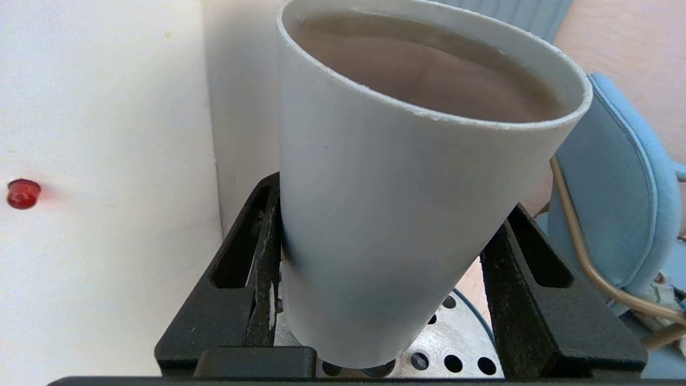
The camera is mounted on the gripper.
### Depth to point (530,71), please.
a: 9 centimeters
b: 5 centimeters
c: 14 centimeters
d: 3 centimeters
a

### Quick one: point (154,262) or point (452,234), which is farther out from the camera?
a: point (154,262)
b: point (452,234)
a

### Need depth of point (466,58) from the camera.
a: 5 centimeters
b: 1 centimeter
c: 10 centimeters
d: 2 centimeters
c

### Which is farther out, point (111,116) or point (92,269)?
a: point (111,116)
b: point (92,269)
b

